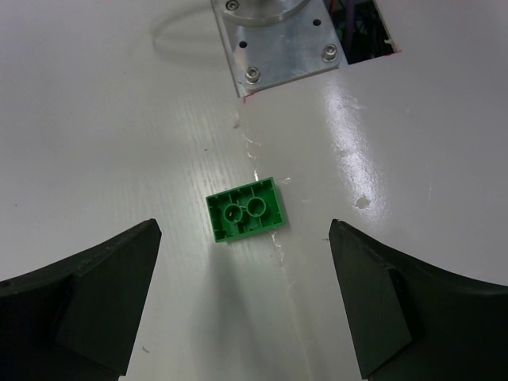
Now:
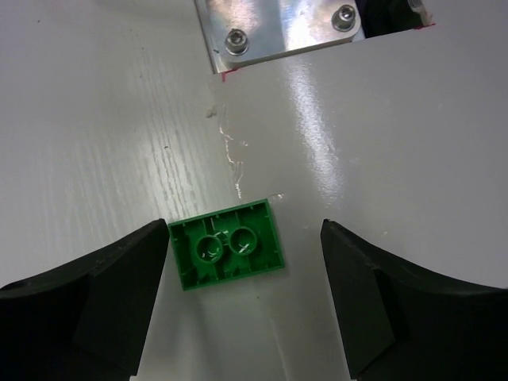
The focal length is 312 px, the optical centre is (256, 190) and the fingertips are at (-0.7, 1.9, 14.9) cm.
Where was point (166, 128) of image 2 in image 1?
[205, 137]
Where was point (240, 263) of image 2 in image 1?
[254, 223]
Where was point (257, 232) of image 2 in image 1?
[266, 201]
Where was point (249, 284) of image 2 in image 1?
[261, 236]
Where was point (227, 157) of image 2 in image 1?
[247, 154]
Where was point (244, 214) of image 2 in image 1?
[258, 190]
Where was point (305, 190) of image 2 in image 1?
[305, 175]
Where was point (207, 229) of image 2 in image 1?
[232, 200]
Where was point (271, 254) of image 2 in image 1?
[275, 215]
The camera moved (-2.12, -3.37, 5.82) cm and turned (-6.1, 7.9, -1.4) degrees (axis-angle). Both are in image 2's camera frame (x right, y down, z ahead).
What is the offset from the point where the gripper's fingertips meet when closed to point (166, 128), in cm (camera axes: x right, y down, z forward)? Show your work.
In image 1: (205, 137)
Lens distortion: small
With the camera's turn undone = (205, 137) rotated by (6.1, -7.9, 1.4) degrees = (159, 98)
Disparity in y = 98 - 128 = -30 px
Pixels from centre = 98 - 190 = -92 px
Depth = (focal length × move down - pixels from centre × move ahead) / disparity = (312 × (-3.37) - (-92) × 5.82) / (-30) = (-1051.44 - (-535.44)) / (-30) = -516 / (-30) = 17.2 cm
Right of the camera = (x - centre x) × depth / focal length = (166 - 256) × 17.2 / 312 = -5.0 cm
Down from the camera = (y - centre y) × depth / focal length = (128 - 190) × 17.2 / 312 = -3.4 cm
From the fingertips = (right, down, depth) - fingertips = (-5.0, -3.4, 17.2) - (-0.7, 1.9, 14.9) = (-4.3, -5.3, 2.3) cm
Is that point where the fingertips would close? no
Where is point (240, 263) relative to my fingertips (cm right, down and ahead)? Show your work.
In image 1: (254, 223)
Lens distortion: small
With the camera's turn undone = (254, 223) rotated by (6.1, -7.9, 1.4) degrees = (210, 189)
Disparity in y = 189 - 263 = -74 px
Pixels from centre = 189 - 190 = -1 px
Depth = (focal length × move down - pixels from centre × move ahead) / disparity = (312 × (-3.37) - (-1) × 5.82) / (-74) = (-1051.44 - (-5.82)) / (-74) = -1045.62 / (-74) = 14.1 cm
Right of the camera = (x - centre x) × depth / focal length = (240 - 256) × 14.1 / 312 = -0.7 cm
Down from the camera = (y - centre y) × depth / focal length = (263 - 190) × 14.1 / 312 = 3.3 cm
From the fingertips = (right, down, depth) - fingertips = (-0.7, 3.3, 14.1) - (-0.7, 1.9, 14.9) = (0.0, 1.4, -0.8) cm
Is that point where the fingertips would close? yes
